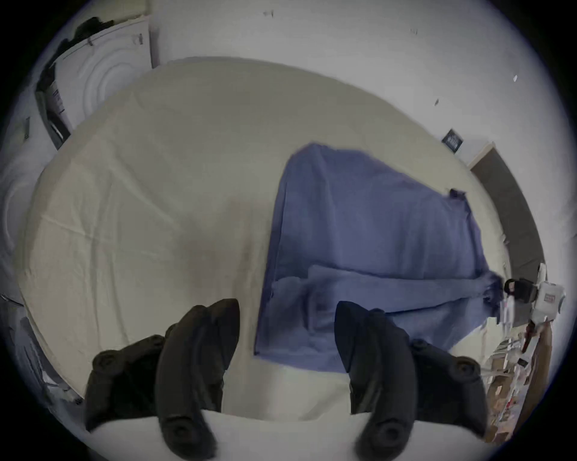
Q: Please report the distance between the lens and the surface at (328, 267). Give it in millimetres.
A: About 155 mm.
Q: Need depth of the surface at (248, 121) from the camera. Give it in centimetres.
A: Estimated at 22.8 cm.
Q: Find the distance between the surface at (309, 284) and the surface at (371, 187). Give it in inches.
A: Looks like 6.4 in.
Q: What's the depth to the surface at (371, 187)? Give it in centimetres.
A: That's 21.7 cm.
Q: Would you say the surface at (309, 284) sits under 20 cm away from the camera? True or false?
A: True.
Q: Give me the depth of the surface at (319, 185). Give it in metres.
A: Looks like 0.192 m.
